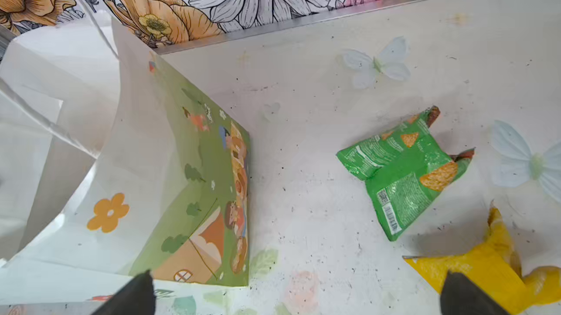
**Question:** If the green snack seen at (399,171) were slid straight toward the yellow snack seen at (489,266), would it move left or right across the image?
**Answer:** right

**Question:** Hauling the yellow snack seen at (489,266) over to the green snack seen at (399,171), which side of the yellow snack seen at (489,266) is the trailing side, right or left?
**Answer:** right

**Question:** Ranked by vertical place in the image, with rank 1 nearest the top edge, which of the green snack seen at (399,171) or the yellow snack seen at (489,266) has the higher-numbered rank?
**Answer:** the yellow snack

